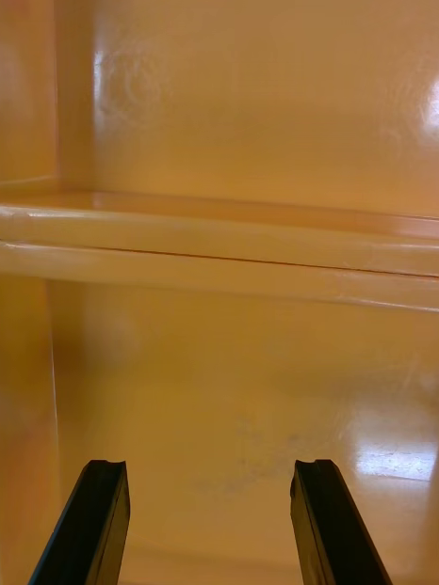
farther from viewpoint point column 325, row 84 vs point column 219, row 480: point column 219, row 480
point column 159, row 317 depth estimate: 23 centimeters
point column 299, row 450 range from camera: 25 centimeters
